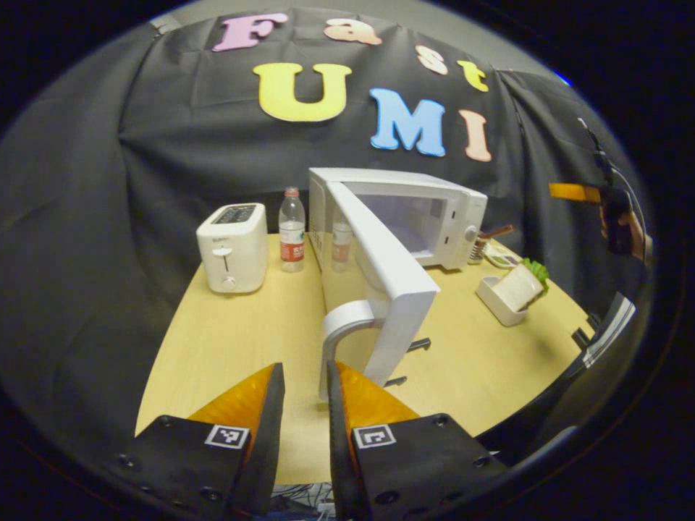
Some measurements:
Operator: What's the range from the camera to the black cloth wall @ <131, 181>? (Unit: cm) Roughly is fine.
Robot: 46
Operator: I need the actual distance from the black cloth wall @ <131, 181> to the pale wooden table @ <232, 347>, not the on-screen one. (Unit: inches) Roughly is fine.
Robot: 28
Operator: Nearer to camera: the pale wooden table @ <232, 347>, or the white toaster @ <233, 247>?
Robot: pale wooden table
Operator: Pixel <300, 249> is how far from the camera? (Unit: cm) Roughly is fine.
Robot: 56
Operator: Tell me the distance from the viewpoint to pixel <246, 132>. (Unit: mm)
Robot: 579
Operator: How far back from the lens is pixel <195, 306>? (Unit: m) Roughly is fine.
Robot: 0.41
